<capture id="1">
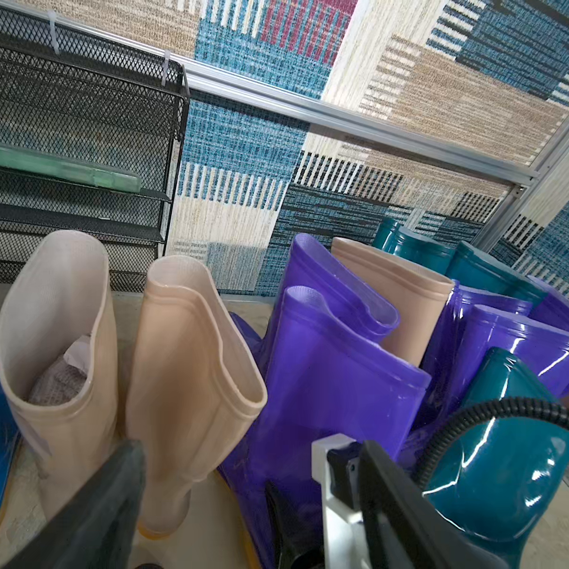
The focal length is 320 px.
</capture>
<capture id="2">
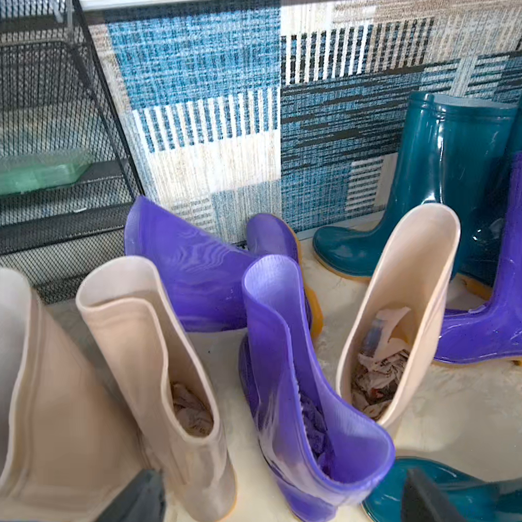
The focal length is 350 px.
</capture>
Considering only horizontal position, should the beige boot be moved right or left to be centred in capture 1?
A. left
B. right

B

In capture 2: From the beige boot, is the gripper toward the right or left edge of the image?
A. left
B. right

B

